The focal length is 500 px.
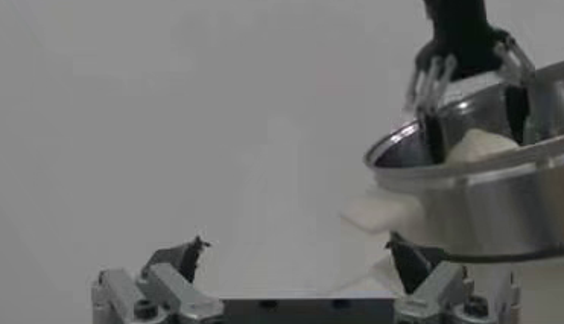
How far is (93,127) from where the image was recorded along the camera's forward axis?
66.5 centimetres

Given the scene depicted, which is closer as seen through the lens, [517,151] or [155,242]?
[517,151]

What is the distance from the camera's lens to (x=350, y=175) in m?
0.731

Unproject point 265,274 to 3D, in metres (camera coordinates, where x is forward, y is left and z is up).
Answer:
(0.728, 0.025, -0.160)

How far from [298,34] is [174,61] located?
0.177 metres

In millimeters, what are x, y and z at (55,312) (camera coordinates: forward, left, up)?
(686, 311, -205)

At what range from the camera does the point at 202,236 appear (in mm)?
707

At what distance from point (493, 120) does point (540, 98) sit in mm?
53

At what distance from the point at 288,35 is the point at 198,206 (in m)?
0.269

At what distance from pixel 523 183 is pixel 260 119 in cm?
42.8

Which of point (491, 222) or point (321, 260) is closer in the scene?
point (491, 222)

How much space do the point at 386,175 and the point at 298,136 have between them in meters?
0.322

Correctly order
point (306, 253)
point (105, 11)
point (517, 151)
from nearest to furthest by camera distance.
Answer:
1. point (517, 151)
2. point (105, 11)
3. point (306, 253)

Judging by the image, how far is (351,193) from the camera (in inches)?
28.93

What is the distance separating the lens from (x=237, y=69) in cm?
68.8

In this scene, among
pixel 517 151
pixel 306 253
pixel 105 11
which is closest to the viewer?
pixel 517 151

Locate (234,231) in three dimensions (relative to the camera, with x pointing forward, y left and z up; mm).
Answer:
(714, 67, -98)

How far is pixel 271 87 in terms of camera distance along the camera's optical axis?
0.698 m

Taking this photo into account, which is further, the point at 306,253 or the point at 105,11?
the point at 306,253

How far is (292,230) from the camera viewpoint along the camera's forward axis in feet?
2.382

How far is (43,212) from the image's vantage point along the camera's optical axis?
2.191 feet

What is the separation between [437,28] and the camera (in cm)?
43.9

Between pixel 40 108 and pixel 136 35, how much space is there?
0.159 m
